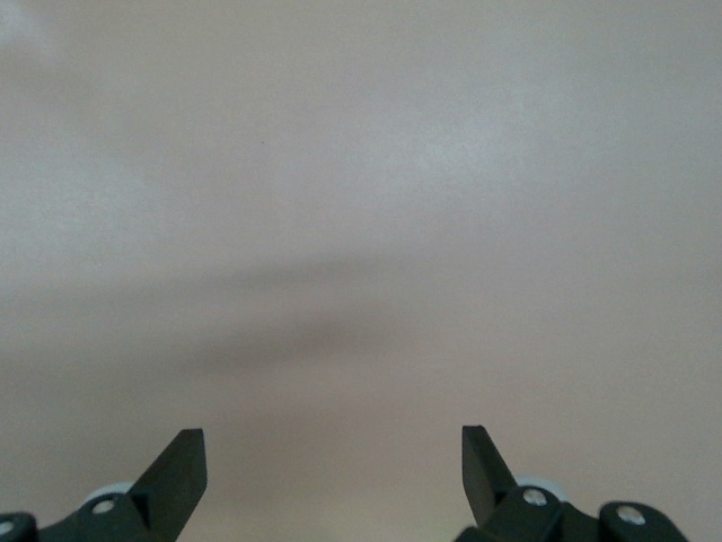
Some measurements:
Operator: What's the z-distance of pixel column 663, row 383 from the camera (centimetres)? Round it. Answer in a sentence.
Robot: Pixel column 663, row 383 lies at roughly 61 centimetres from the camera.
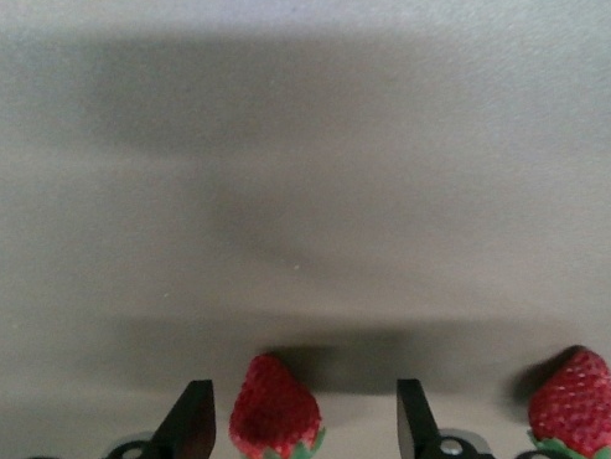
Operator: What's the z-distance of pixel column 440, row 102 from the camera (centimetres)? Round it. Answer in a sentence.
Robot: Pixel column 440, row 102 lies at roughly 13 centimetres from the camera.
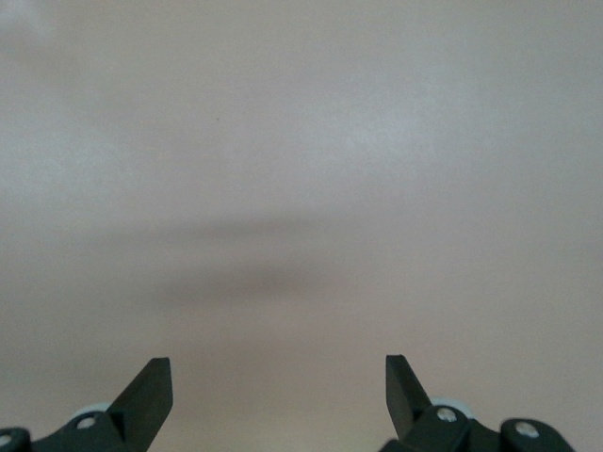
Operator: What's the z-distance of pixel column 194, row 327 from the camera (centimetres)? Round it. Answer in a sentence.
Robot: Pixel column 194, row 327 lies at roughly 64 centimetres from the camera.
